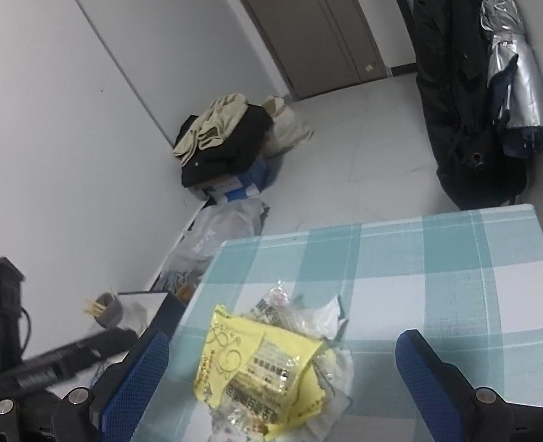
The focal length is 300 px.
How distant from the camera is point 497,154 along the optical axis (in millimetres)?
318

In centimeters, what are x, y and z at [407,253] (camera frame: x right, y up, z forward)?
(14.1, -3.2, 28.8)

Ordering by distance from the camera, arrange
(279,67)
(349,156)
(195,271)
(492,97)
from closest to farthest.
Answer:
(492,97) < (195,271) < (349,156) < (279,67)

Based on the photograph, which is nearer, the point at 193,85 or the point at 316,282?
the point at 316,282

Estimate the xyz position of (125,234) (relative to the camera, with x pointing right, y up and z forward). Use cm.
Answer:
(-58.3, -4.4, 110.1)

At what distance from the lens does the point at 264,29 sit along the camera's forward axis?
2.08 m

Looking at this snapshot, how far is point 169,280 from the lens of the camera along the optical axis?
1033 mm

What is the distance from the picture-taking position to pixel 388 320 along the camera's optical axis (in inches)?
9.70

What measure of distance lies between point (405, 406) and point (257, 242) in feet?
0.95

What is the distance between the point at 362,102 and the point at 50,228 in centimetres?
183.3

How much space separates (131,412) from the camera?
7.1cm

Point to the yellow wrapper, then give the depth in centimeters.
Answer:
(256, 368), 22.7 centimeters

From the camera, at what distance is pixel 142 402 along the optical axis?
7.8 centimetres

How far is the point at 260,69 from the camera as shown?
2204mm

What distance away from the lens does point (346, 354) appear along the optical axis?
241 millimetres

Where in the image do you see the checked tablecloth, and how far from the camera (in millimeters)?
(446, 261), 257 millimeters

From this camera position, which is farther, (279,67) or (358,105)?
(279,67)

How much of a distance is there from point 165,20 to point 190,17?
251 mm
